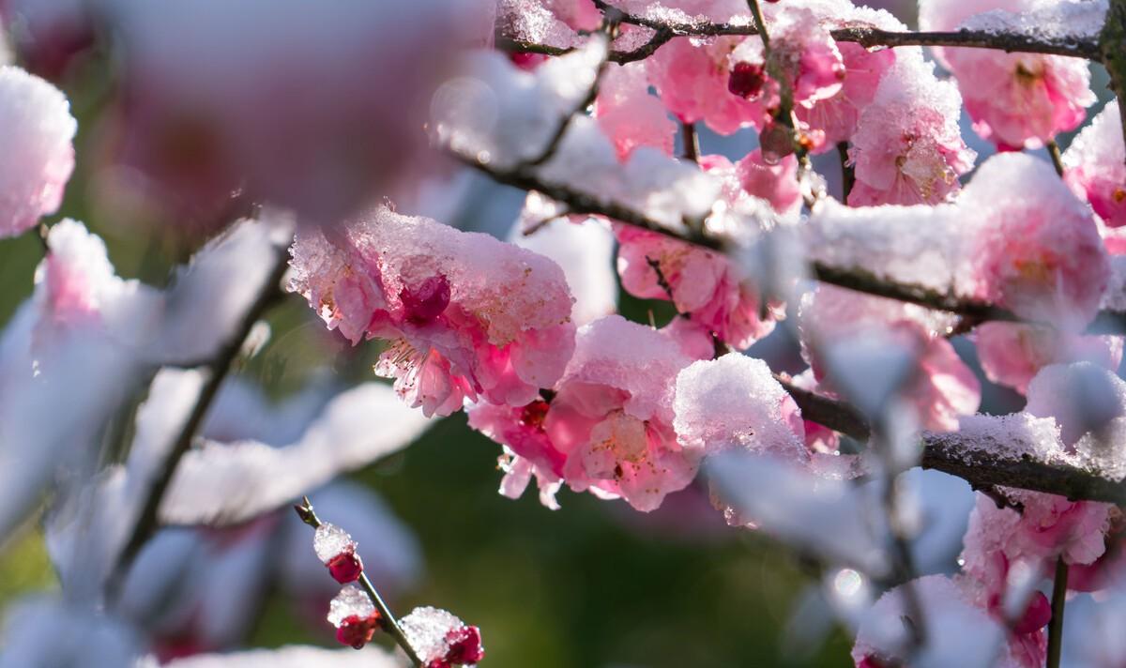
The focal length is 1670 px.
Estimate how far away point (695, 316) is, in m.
0.263
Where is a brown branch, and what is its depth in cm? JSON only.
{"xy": [195, 424], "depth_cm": 28.4}
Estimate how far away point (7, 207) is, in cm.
25.7
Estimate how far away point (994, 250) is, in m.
0.197
